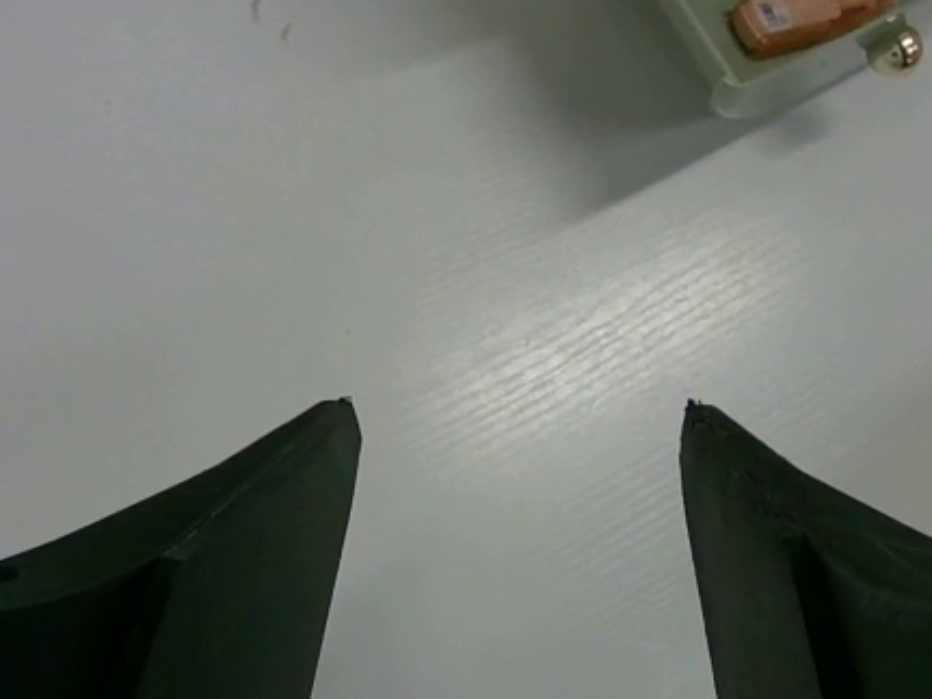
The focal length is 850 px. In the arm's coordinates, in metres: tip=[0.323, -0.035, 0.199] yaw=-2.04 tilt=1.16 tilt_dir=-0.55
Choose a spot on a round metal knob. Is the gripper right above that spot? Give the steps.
Round metal knob: pixel (898, 48)
Going straight down, the gripper lands at: (438, 504)
Error right in the picture: about 0.183 m
Error up in the picture: about 0.183 m
Picture right, in the arm's axes = (cos(yaw), sin(yaw)) = (cos(-2.04), sin(-2.04)) = (-0.452, -0.892)
Picture up, in the arm's axes = (-sin(yaw), cos(yaw)) = (0.892, -0.452)
Move = error right * picture right + error up * picture up = 0.183 * (-0.452, -0.892) + 0.183 * (0.892, -0.452) = (0.081, -0.246) m
New position = tip + move = (0.323, -0.035) + (0.081, -0.246) = (0.404, -0.281) m
Length of the move = sqrt(0.081^2 + (-0.246)^2) = 0.259 m
Lined up (within 0.02 m)? 0.259 >= 0.02, so no
